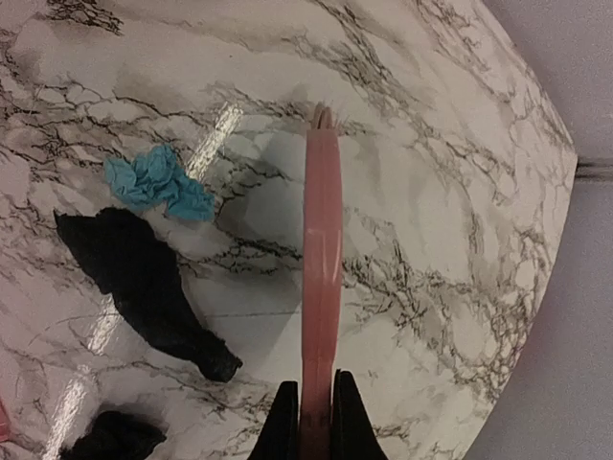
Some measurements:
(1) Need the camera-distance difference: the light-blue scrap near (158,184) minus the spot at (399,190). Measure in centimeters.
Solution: -7.8 cm
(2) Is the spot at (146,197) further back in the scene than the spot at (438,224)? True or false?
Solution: False
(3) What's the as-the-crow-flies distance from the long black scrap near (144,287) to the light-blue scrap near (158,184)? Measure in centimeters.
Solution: 6.3 cm
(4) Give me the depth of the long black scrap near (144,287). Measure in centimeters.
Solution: 18.3 cm
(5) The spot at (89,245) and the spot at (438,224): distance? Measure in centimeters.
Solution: 27.1 cm
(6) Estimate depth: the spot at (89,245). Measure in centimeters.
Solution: 17.1 cm
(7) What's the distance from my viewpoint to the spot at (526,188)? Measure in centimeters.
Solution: 33.7 cm
